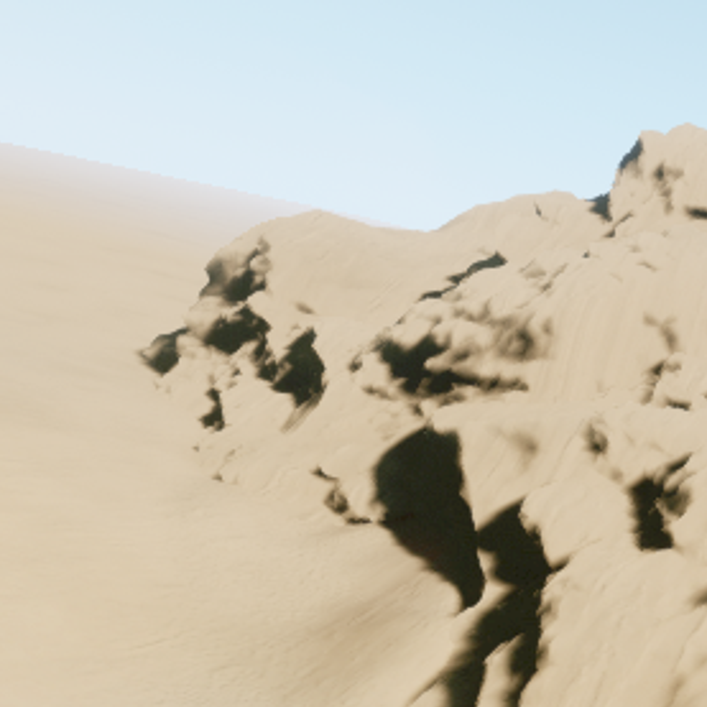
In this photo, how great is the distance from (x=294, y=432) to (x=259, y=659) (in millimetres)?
21664

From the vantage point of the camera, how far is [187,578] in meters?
34.6

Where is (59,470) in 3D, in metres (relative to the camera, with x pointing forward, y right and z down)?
(40.81, -13.08, 5.75)

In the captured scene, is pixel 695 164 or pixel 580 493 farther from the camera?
pixel 695 164

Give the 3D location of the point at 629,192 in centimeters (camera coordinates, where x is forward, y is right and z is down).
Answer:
(5616, 1885, -1081)

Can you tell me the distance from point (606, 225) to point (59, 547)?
39.5 meters

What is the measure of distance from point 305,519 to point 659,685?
85.9 ft

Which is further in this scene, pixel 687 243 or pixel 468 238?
pixel 468 238

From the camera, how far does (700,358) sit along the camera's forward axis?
1673 inches

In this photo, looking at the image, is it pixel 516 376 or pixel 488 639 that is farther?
pixel 516 376

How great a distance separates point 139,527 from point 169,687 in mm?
11675

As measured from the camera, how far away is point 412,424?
48.1 metres

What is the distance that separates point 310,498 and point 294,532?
14.4 feet

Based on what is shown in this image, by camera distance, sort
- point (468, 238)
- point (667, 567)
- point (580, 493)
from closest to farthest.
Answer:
point (667, 567)
point (580, 493)
point (468, 238)

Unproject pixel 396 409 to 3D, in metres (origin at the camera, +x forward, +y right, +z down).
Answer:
(49.72, 2.75, 3.47)

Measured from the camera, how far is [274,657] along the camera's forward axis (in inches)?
1156

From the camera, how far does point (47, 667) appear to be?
85.8ft

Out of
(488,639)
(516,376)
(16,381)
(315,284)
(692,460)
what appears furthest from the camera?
(315,284)

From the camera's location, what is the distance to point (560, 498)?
102ft

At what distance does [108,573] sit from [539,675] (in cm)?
1784

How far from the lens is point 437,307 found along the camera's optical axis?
5074cm

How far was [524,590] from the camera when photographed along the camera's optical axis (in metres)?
29.2

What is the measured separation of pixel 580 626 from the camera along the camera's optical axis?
2285cm
